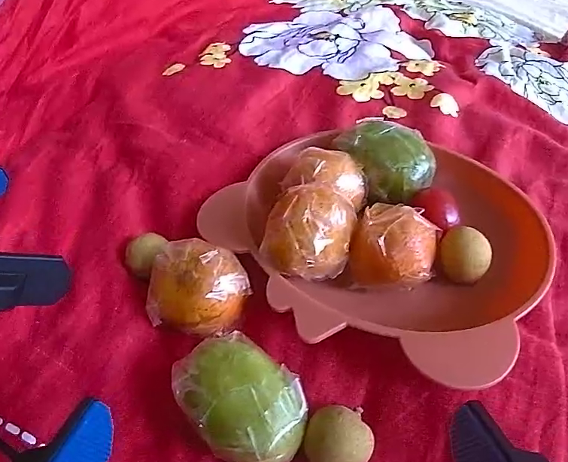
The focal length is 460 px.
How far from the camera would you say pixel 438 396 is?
15.8 cm

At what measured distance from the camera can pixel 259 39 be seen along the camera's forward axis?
1.218 feet

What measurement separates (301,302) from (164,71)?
243 millimetres

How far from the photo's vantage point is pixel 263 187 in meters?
0.238

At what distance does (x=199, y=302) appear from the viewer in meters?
0.179

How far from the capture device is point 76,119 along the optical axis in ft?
1.016

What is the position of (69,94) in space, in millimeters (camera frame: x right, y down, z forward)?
(-176, -117, 343)

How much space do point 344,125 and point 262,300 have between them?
137 mm

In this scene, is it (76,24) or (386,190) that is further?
(76,24)

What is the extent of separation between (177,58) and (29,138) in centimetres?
13.3

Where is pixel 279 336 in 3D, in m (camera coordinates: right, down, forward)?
(-0.002, 0.044, 0.190)

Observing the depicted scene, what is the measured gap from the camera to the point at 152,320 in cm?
18.6

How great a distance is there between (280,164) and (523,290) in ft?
0.465

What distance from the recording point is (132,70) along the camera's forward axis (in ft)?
1.138

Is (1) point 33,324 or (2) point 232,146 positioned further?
(2) point 232,146

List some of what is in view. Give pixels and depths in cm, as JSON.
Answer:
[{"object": "wrapped green fruit", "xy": [241, 403], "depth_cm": 14.4}, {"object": "pink bowl", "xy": [511, 298], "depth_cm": 17.8}]

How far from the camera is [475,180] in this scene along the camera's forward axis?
0.777 feet

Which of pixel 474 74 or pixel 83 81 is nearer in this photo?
pixel 474 74
